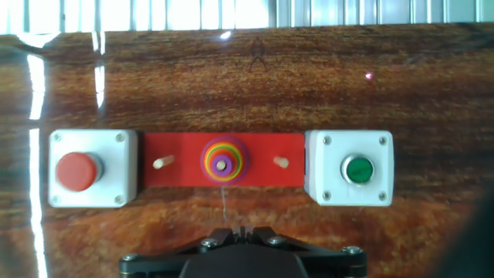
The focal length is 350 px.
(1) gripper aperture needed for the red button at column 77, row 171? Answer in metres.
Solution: 0.032
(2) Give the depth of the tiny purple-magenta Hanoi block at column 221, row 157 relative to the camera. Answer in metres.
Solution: 0.331
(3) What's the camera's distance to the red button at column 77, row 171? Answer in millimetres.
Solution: 298
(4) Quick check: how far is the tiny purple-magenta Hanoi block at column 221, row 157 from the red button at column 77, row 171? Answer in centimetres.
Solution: 12.5
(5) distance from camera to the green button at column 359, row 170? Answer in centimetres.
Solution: 31.7
